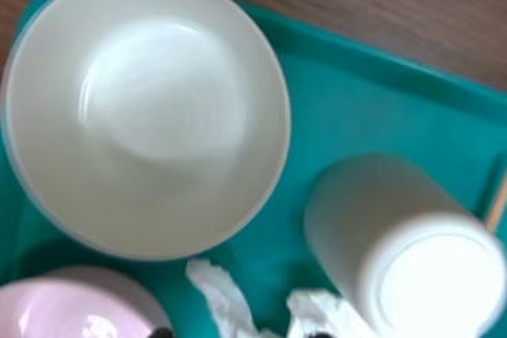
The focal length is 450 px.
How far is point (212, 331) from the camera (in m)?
0.263
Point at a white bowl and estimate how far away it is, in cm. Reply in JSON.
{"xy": [146, 117], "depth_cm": 22.5}
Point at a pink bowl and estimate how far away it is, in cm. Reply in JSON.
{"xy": [51, 331], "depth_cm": 25.9}
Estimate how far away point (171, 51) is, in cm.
21.3
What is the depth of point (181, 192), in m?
0.232
